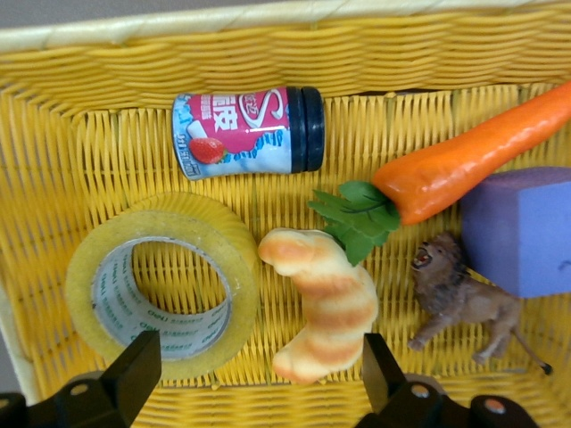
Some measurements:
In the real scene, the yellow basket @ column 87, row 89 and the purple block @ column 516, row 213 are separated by 244 mm, point to point.
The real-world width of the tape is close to 109 mm.
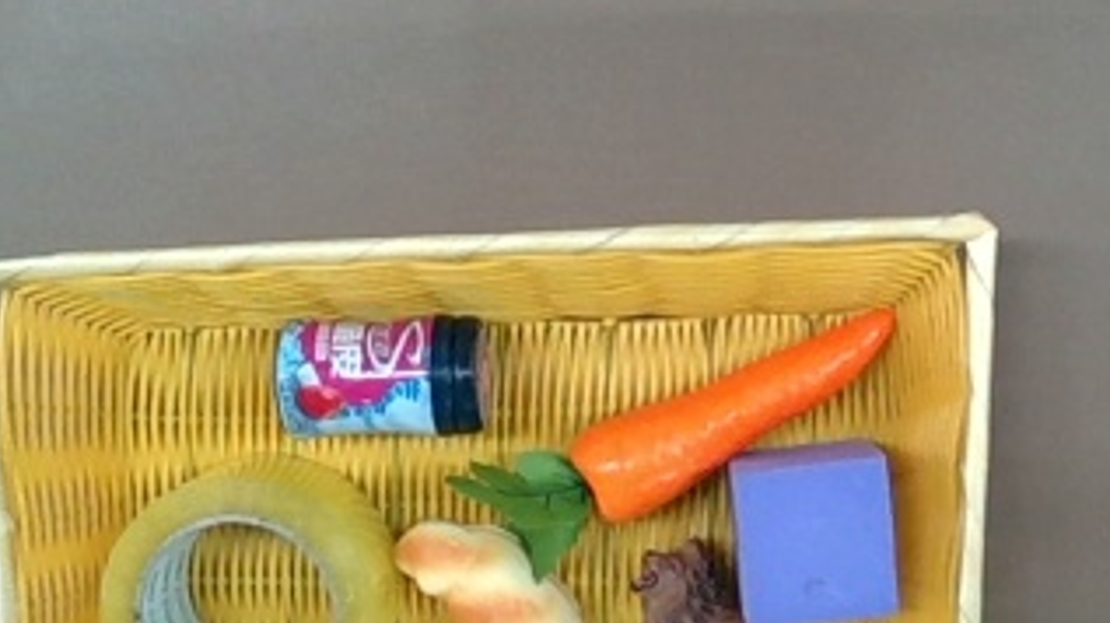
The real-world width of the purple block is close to 59 mm.
